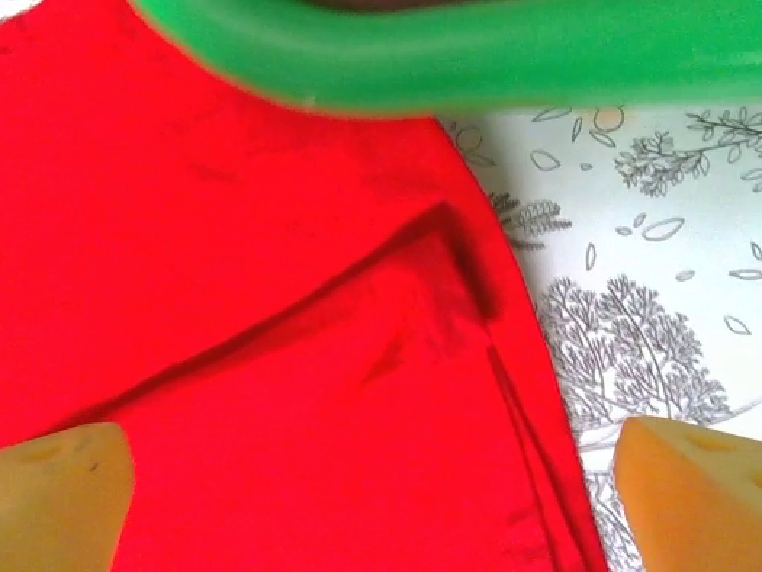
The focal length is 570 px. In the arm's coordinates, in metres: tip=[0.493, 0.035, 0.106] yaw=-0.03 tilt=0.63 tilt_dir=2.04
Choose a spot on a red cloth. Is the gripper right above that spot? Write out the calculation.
Red cloth: pixel (199, 264)
Spot straight below the gripper: (464, 373)
Offset right in the image ≈ -0.094 m
Offset up in the image ≈ 0.036 m
Image right, in the arm's axes = (cos(yaw), sin(yaw)) = (cos(-0.03), sin(-0.03)) = (1.000, -0.030)
Image up, in the arm's axes = (-sin(yaw), cos(yaw)) = (0.030, 1.000)
Move = offset right · image right + offset up · image up = -0.094 · (1.000, -0.030) + 0.036 · (0.030, 1.000) = (-0.093, 0.039) m
Target = tip + move = (0.493, 0.035) + (-0.093, 0.039) = (0.400, 0.074) m
Length of the move = √((-0.093)² + 0.039²) = 0.101 m
Lined up (within 0.02 m)? 0.101 ≥ 0.02, so no
